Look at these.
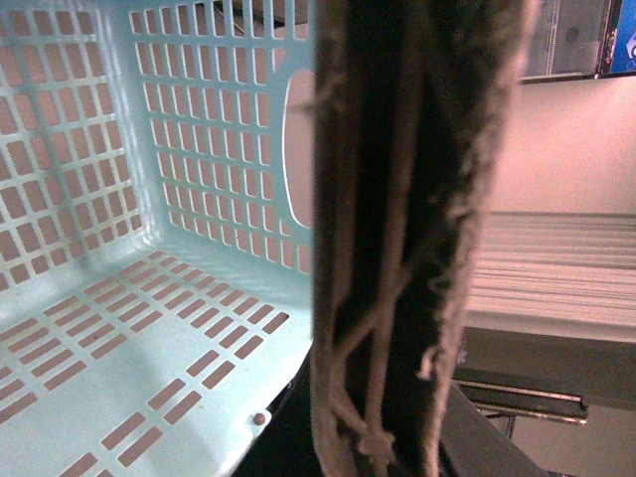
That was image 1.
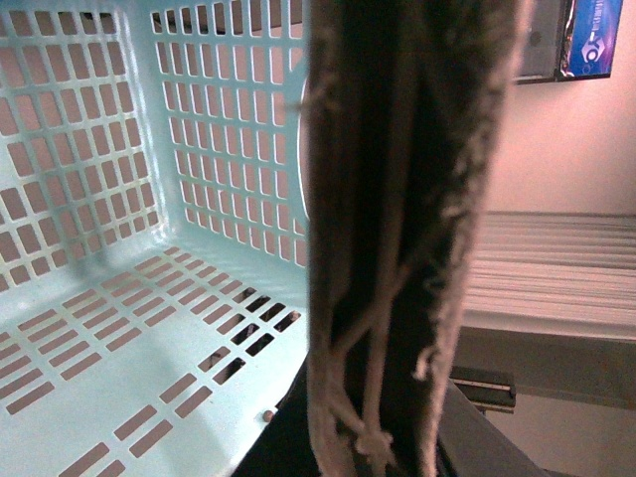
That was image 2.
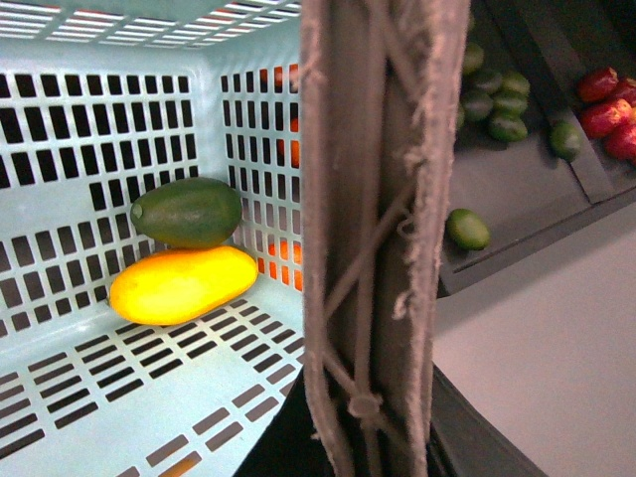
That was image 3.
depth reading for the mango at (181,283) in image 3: 29.4 centimeters
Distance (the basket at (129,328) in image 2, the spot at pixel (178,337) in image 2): 3.9 centimeters
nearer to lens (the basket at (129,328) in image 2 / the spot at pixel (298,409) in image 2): The spot at pixel (298,409) in image 2
